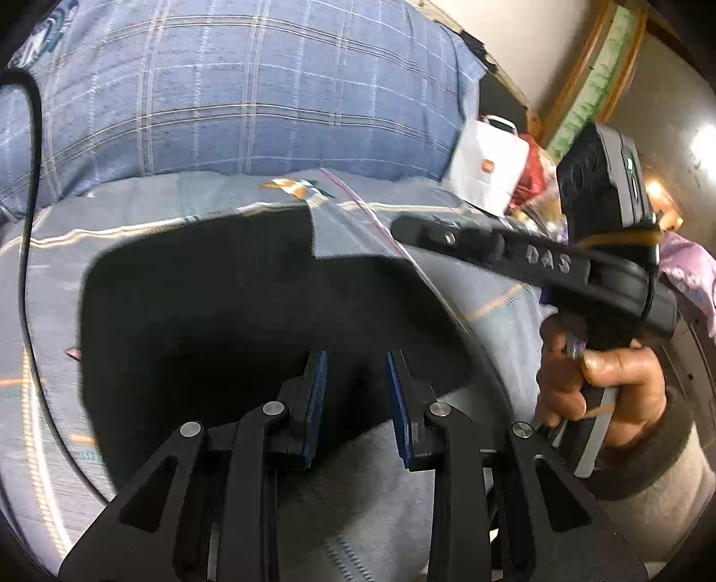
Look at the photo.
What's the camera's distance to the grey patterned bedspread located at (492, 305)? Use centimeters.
32.5 cm.
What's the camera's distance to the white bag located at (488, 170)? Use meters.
Approximately 0.561 m.
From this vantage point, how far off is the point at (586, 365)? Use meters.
0.104 m or so.
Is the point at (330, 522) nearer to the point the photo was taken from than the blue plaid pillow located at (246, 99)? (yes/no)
yes
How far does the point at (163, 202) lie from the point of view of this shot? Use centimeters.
About 24.2 cm from the camera.
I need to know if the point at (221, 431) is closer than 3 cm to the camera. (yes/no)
no
